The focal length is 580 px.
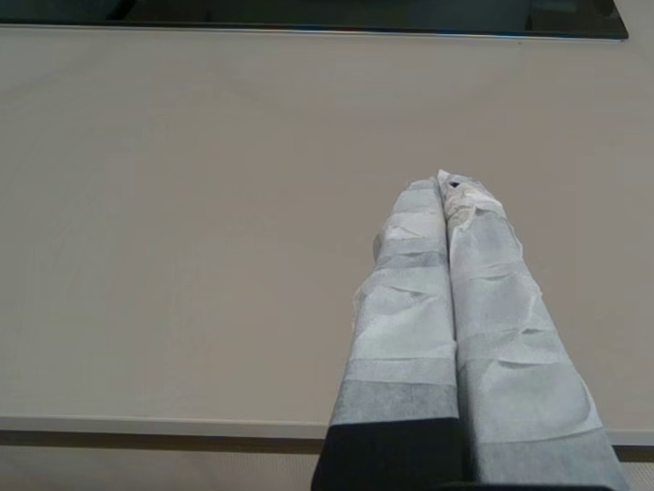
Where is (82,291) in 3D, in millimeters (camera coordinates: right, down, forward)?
(-106, 20, 268)

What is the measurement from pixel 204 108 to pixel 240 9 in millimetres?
102

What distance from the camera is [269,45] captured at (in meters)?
0.368

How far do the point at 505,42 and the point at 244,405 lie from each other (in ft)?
0.885

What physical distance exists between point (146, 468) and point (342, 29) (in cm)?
27.9

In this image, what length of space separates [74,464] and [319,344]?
0.098m

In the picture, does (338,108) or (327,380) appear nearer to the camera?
(327,380)

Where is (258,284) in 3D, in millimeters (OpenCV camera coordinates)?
(-29, 17, 261)

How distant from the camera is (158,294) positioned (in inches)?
10.34

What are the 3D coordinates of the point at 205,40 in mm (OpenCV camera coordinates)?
(-77, -131, 375)

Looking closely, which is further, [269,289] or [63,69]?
[63,69]

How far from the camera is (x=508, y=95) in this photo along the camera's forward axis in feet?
1.064

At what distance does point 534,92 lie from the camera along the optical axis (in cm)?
32.5

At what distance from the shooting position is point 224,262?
27.0 cm

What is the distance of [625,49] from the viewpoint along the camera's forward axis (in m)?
0.343

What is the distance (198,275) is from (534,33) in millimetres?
260

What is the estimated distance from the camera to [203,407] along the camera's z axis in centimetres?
23.2

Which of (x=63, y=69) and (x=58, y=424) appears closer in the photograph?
(x=58, y=424)

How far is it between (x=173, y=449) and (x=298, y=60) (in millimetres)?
236

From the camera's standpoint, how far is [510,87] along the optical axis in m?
0.329

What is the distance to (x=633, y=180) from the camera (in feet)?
0.914
